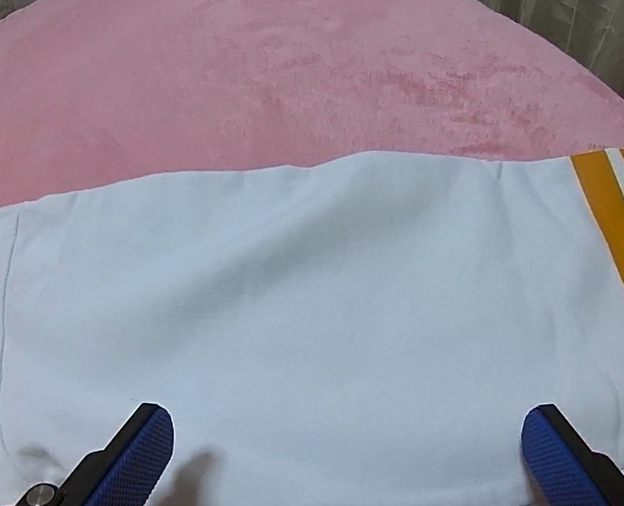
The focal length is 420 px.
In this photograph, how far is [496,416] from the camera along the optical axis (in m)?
0.12

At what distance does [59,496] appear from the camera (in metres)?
0.06

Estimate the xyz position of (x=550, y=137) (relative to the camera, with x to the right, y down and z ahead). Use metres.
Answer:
(0.130, -0.067, 0.198)

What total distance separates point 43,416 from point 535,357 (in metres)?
0.19

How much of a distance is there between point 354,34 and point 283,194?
0.18 metres

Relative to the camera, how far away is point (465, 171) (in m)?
0.18

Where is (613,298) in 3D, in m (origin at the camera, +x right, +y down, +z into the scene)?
(0.116, 0.015, 0.130)

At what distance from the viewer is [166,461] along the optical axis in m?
0.10

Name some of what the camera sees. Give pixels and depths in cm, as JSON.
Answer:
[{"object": "white sweatshirt", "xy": [278, 319], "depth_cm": 14.9}, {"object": "pink bed", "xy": [210, 55], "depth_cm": 29.2}]

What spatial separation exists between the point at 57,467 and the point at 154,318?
0.233ft

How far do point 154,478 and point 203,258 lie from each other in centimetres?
9.3

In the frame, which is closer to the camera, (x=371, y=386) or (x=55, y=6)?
(x=371, y=386)

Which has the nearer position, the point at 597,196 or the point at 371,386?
the point at 371,386

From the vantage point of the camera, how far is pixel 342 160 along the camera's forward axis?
0.631 feet

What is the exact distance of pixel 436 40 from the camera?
27.2cm

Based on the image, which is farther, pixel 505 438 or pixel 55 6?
pixel 55 6

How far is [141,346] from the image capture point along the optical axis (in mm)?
148

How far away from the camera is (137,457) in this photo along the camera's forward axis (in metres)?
0.09
